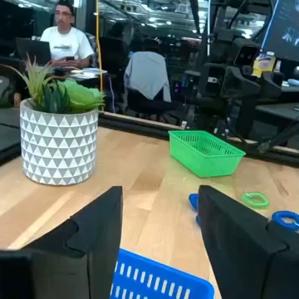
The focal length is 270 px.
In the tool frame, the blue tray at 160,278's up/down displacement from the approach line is 13 cm down.
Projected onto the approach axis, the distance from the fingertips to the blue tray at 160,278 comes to 9 cm.
